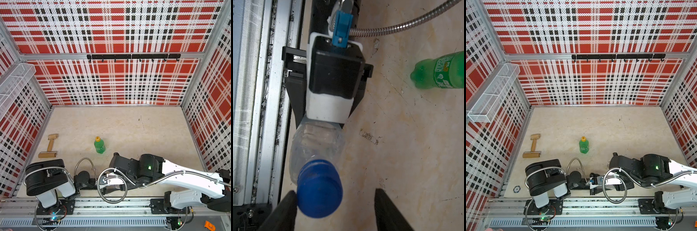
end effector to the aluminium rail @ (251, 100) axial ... 188mm
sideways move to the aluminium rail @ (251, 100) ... 156mm to the left
